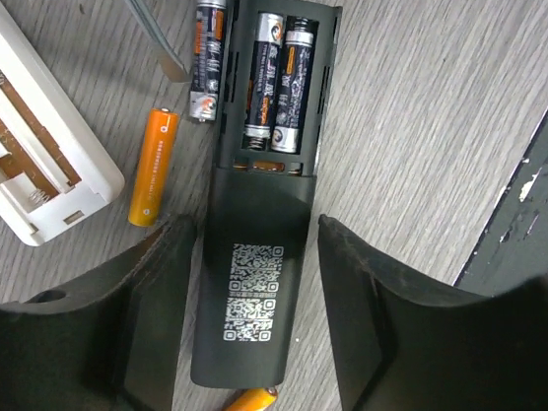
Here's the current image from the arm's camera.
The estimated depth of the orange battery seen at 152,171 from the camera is 14.1 centimetres.
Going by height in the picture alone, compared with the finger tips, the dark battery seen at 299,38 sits higher.
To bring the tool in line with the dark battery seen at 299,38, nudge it right.
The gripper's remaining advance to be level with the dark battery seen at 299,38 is 4.0 centimetres.
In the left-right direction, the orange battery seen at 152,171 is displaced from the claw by 3.7 centimetres left.
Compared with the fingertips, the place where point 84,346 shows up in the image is lower.
